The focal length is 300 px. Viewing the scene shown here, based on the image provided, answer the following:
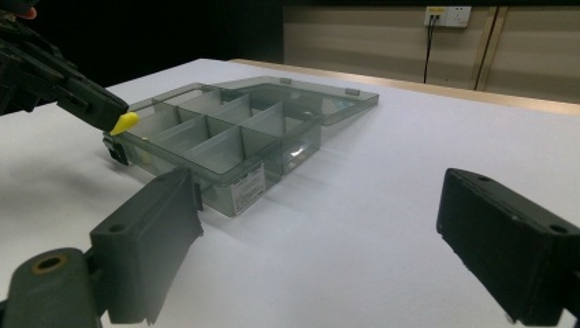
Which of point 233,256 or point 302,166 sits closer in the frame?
point 233,256

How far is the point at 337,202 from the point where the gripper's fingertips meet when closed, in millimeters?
125

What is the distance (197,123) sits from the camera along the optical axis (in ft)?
0.930

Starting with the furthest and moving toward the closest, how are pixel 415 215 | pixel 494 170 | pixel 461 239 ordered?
1. pixel 494 170
2. pixel 415 215
3. pixel 461 239

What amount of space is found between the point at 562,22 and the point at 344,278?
4.749 feet

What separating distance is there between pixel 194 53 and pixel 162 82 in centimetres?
55.7

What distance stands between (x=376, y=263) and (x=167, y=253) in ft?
0.457

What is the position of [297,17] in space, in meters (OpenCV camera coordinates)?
(0.043, -0.793, 1.602)

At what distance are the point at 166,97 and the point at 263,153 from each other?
182mm

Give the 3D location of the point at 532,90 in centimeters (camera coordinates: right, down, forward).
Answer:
(100.6, -30.1, 122.0)

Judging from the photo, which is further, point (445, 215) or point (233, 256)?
point (233, 256)

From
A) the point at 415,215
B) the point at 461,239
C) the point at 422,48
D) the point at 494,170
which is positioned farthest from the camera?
the point at 422,48

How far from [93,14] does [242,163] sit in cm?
81.8

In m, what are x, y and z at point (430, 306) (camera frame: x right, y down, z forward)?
(0.074, 0.076, 0.156)

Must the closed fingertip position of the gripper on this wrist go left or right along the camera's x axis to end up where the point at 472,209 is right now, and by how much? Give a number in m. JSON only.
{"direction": "right", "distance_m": 0.040}

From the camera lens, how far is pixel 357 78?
1.814 ft

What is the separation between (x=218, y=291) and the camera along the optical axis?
171 millimetres

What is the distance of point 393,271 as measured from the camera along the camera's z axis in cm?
17.5

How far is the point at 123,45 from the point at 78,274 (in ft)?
3.144

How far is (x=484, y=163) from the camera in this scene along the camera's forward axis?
0.262 meters

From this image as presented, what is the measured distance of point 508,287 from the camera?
0.221ft

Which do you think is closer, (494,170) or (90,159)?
(494,170)

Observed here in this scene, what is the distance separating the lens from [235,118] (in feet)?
1.051

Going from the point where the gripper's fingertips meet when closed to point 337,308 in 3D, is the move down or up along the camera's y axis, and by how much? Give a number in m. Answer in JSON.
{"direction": "down", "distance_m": 0.071}

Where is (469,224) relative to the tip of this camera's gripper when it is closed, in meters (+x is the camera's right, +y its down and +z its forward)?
(0.040, 0.010, -0.033)

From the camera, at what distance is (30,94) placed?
0.223 metres

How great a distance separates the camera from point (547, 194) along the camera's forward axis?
0.729 feet
